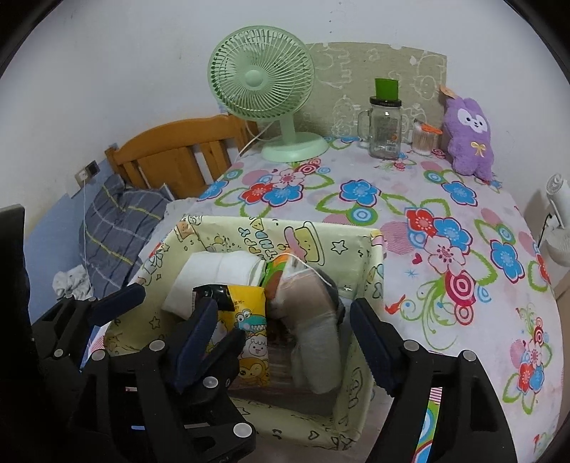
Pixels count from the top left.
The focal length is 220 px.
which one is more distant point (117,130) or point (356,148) Point (117,130).
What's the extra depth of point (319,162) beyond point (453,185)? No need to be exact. About 12 cm.
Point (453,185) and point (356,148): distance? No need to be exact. About 26 cm.
